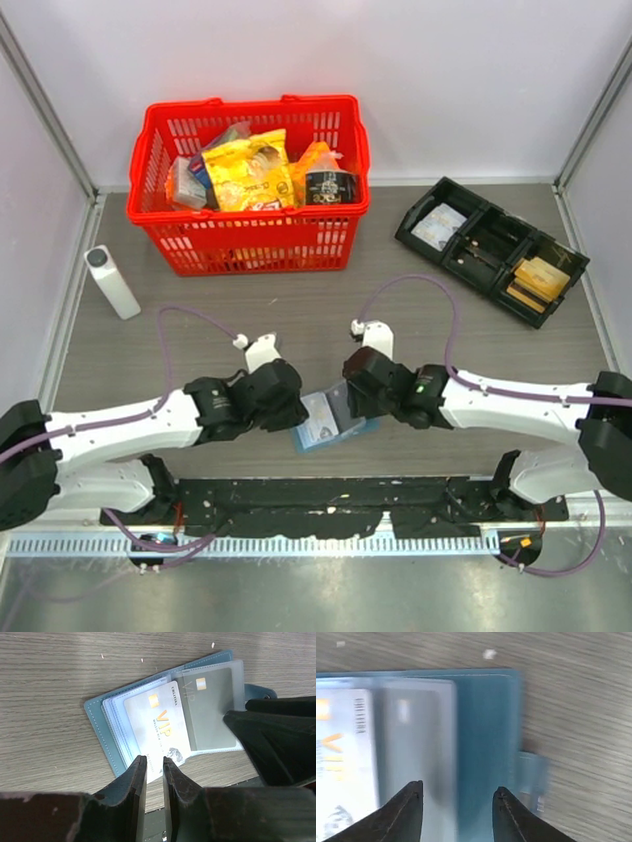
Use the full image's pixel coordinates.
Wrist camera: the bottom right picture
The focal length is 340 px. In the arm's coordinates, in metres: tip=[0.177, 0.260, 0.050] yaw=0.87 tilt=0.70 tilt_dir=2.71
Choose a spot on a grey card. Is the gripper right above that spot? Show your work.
Grey card: pixel (419, 761)
Going straight down, the gripper lands at: (470, 774)
Offset right in the picture ≈ -0.026 m
Offset up in the picture ≈ 0.006 m
Picture right, in the arm's axes = (cos(yaw), sin(yaw)) = (cos(0.87), sin(0.87)) = (0.645, 0.764)
Picture up, in the arm's axes = (-sin(yaw), cos(yaw)) = (-0.764, 0.645)
Move = offset right × picture right + offset up × picture up = -0.026 × (0.645, 0.764) + 0.006 × (-0.764, 0.645) = (-0.021, -0.016) m
Target = tip + move = (0.177, 0.260) + (-0.021, -0.016) = (0.156, 0.244) m
Distance to move = √((-0.021)² + (-0.016)²) = 0.026 m
Lined up (within 0.02 m)? 0.026 ≥ 0.02, so no
